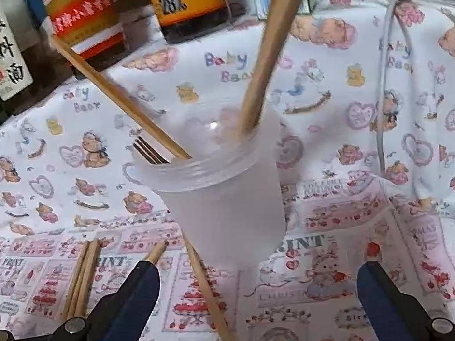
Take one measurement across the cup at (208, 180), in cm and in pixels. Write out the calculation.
True size ≈ 12.6 cm
Opposite edges: (204, 103), (214, 265)
Size in the image = √((214 − 204)² + (265 − 103)²) = 162 px
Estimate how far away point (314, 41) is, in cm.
19.3
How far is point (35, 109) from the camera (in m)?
0.214
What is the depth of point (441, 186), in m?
0.287
